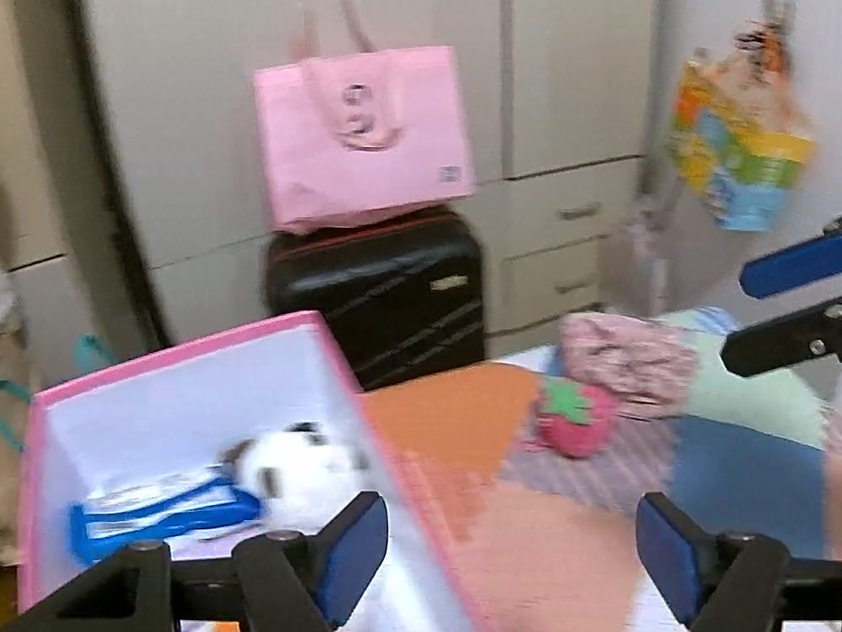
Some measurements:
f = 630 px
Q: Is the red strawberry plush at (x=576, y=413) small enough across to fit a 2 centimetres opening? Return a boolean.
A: false
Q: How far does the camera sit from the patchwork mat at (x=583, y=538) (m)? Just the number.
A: 0.392
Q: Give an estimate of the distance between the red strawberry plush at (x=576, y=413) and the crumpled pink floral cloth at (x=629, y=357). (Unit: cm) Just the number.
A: 8.6
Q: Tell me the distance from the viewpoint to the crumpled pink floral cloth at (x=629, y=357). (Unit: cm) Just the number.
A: 49.1
